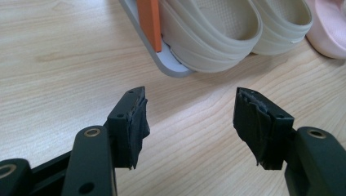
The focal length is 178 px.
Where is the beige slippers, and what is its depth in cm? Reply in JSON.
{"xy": [212, 33], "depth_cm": 15.1}
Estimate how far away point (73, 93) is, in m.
0.157
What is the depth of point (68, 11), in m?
0.187
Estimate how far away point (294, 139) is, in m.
0.072
